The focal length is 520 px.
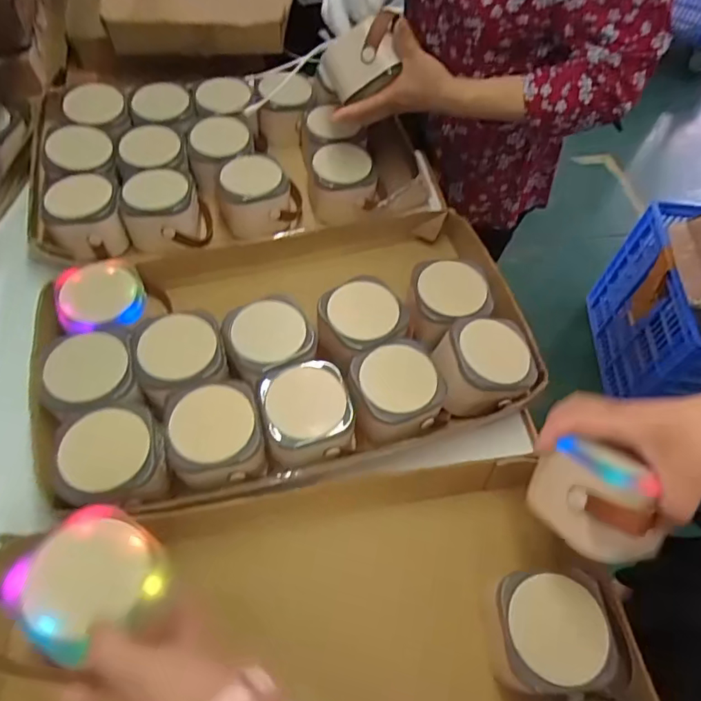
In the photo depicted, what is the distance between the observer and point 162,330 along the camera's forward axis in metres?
0.537

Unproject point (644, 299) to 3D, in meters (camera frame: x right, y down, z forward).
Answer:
(0.704, -0.122, 1.251)

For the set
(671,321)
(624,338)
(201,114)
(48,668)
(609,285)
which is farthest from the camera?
(609,285)

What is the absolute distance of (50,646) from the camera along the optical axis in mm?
322

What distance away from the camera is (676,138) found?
6.726ft

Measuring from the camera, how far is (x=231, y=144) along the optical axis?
72.0 cm

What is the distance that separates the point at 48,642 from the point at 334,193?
56.5 cm

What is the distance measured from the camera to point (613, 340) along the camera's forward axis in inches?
55.35

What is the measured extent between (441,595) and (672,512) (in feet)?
0.891

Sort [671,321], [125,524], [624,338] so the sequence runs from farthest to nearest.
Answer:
1. [624,338]
2. [671,321]
3. [125,524]

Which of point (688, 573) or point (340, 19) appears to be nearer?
point (688, 573)

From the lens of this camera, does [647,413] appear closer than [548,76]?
Yes

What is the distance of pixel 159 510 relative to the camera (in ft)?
1.526

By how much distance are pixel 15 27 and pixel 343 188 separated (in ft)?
1.797

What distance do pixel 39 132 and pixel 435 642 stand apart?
2.604 feet

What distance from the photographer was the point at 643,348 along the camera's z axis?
1.248 m

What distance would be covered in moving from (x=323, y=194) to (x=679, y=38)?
1.962 m

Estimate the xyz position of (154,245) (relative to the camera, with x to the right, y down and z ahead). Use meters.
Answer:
(-0.251, -0.134, 0.668)

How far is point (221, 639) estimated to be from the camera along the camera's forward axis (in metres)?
0.450

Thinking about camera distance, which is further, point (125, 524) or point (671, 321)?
point (671, 321)

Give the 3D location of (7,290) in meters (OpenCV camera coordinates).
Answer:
(-0.434, -0.077, 0.661)

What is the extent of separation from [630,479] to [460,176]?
0.578m

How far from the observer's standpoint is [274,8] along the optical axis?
106.6 cm
